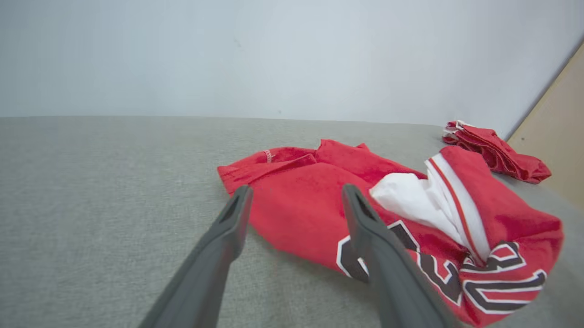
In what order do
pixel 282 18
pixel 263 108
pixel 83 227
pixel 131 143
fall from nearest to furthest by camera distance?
1. pixel 83 227
2. pixel 131 143
3. pixel 282 18
4. pixel 263 108

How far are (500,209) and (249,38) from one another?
567 millimetres

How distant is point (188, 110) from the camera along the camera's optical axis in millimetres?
605

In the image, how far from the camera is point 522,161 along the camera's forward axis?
40.7 centimetres

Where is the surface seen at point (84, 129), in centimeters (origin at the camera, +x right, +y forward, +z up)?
(-26.5, 28.7, 3.5)

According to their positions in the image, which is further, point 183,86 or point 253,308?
point 183,86

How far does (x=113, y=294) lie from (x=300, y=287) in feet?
0.41

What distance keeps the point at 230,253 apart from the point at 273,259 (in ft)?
0.37

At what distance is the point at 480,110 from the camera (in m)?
0.99

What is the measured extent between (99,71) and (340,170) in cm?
58.4

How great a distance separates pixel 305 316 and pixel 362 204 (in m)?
0.11

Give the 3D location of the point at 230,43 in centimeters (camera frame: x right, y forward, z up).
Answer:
(-14.2, 54.4, 27.3)

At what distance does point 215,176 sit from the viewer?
0.24m

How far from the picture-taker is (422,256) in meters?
0.16

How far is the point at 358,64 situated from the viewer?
0.68m

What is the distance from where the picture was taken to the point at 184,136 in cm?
30.8

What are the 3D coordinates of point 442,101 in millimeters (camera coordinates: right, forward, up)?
(598, 878, 215)

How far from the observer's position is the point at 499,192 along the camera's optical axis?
176mm

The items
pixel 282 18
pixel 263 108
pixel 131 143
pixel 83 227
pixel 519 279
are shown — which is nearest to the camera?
pixel 519 279

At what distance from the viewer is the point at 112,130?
0.969 ft

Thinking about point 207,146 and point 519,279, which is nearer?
point 519,279

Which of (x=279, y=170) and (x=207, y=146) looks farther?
(x=207, y=146)

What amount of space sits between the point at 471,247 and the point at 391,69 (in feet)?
2.22
